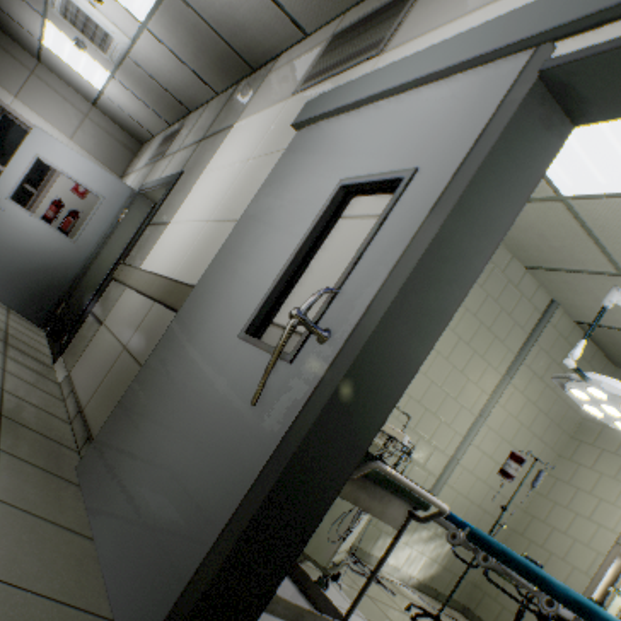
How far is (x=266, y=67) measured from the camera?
4.96 metres

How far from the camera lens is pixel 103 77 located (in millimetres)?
7547

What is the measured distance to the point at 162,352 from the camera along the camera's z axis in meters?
2.63

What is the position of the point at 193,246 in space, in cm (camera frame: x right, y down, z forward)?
(-79, -41, 356)

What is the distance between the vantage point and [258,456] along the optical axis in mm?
1546

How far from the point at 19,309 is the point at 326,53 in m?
4.64

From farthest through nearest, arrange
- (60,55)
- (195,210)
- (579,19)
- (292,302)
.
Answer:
(60,55) > (195,210) > (292,302) > (579,19)

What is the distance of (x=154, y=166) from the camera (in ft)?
22.9

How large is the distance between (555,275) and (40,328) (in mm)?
5710

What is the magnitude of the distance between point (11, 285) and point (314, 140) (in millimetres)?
5035

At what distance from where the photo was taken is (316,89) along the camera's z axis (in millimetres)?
3450

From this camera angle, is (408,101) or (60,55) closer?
(408,101)

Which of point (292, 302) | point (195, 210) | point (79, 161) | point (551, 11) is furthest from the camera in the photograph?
point (79, 161)

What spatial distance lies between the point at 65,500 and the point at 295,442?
1290 mm

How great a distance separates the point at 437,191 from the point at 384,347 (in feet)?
1.55

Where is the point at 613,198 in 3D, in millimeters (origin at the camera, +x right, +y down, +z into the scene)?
(2027, -739, 4146)

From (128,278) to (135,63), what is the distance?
3.57 meters

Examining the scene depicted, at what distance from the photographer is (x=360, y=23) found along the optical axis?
11.5 feet

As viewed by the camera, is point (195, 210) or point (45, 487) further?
point (195, 210)

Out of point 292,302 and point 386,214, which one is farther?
point 292,302

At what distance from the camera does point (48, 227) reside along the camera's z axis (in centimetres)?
633

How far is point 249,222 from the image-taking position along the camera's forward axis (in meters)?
2.75

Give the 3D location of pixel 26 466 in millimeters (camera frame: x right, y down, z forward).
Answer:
(-1285, 704, 2261)
